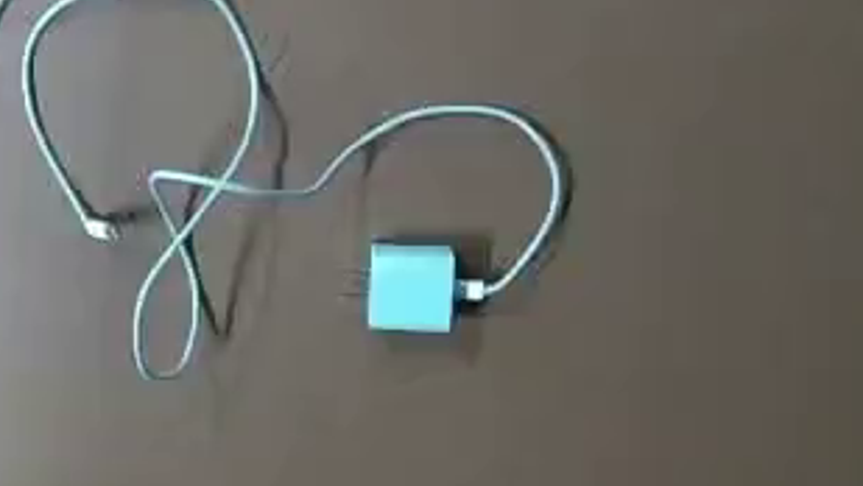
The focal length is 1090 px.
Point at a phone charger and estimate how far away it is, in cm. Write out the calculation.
Pixel: (411, 291)
Endpoints: (367, 287), (459, 287)
Apparent size = 459 - 367 = 92 px
Actual size ~ 4.7 cm
Distance = focal length * actual size / apparent size = 1090 * 4.7 / 92 = 55.7 cm
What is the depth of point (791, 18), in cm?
53.3
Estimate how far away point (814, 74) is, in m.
0.54
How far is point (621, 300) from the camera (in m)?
0.57
